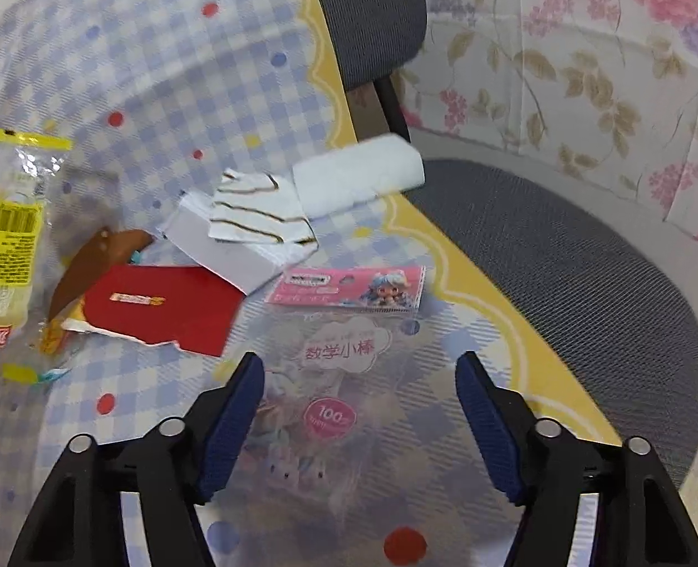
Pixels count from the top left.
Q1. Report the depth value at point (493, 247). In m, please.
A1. 0.198

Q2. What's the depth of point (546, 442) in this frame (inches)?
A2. 2.6

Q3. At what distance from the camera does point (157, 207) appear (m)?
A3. 0.299

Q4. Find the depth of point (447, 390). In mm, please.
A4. 142

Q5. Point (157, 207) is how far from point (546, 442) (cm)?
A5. 35.3

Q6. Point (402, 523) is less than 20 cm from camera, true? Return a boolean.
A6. true

